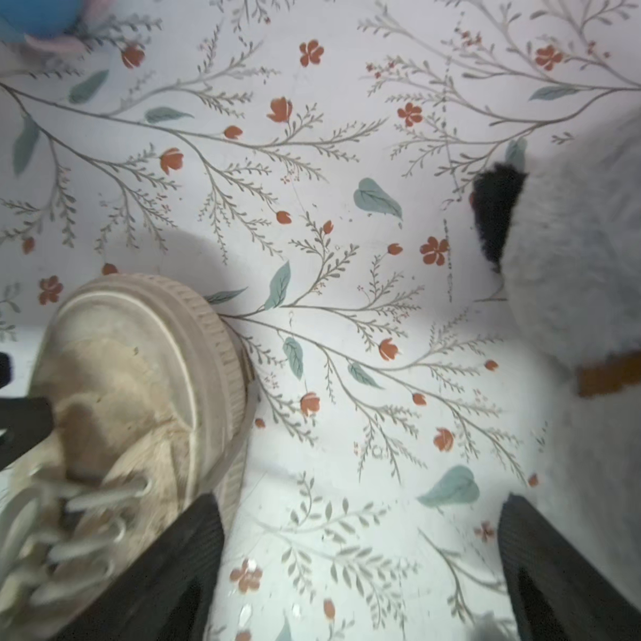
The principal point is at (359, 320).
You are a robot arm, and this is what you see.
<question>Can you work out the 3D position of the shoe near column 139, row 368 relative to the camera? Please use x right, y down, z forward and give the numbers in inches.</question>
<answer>(-4.0, 0.9, 6.4)</answer>
